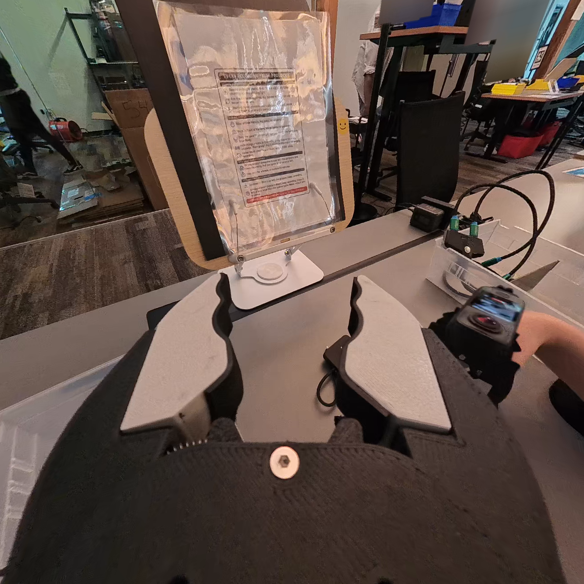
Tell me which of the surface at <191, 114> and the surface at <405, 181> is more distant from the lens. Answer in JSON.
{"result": "surface at <405, 181>"}
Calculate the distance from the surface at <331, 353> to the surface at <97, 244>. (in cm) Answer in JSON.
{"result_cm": 243.1}
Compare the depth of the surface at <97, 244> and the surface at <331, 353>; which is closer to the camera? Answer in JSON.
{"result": "surface at <331, 353>"}
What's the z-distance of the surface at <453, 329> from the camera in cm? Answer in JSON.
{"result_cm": 21.5}
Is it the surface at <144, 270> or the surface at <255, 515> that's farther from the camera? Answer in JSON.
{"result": "surface at <144, 270>"}
